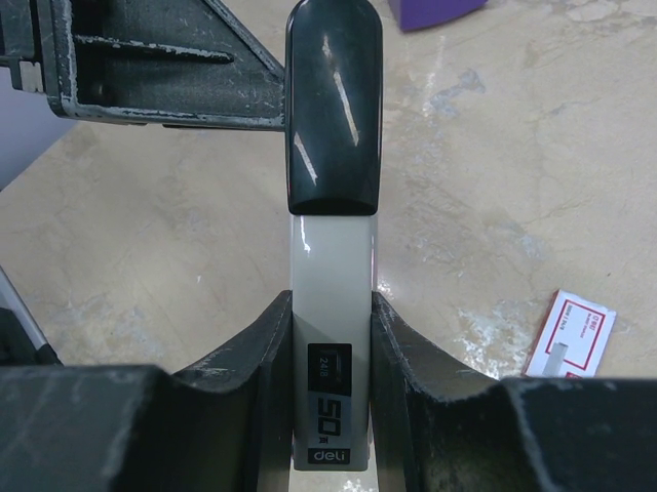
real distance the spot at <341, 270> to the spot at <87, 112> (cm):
10.2
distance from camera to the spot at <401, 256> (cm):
33.6
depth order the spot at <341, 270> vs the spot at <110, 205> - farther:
spot at <110, 205>
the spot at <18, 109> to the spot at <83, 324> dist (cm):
28.6
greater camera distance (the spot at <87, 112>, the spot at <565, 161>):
spot at <565, 161>
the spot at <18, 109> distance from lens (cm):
46.7
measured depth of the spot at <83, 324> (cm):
37.7
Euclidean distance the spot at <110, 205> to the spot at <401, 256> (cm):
31.1
